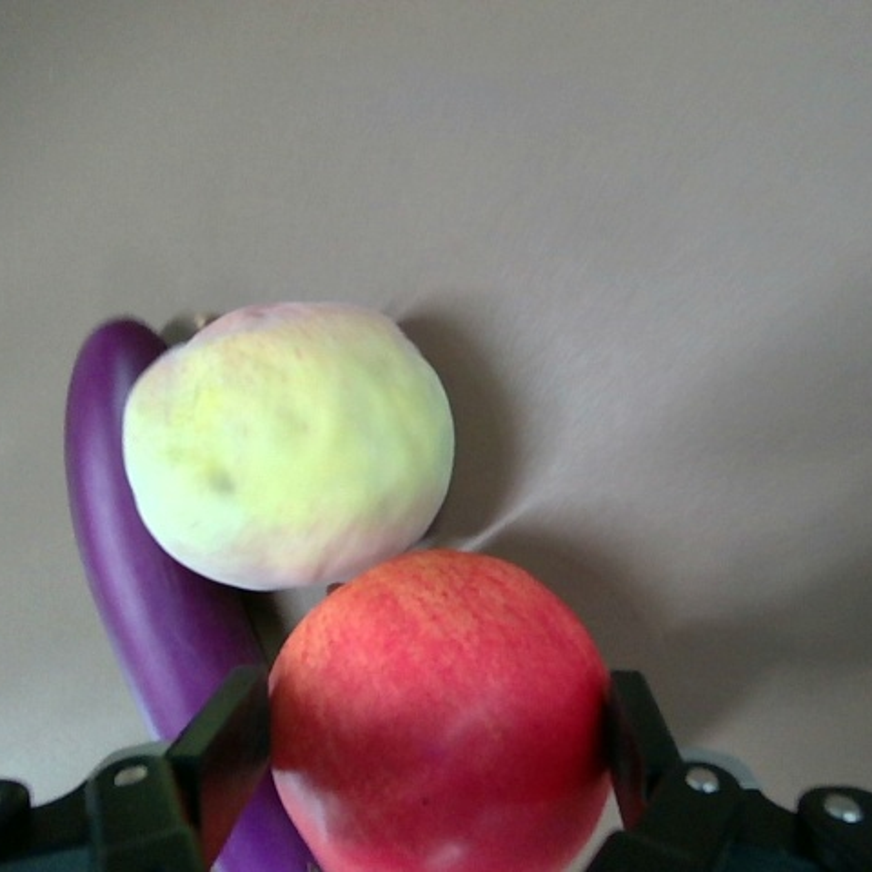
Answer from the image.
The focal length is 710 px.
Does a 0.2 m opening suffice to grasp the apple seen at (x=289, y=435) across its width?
Yes.

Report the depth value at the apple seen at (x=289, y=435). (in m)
0.155 m.

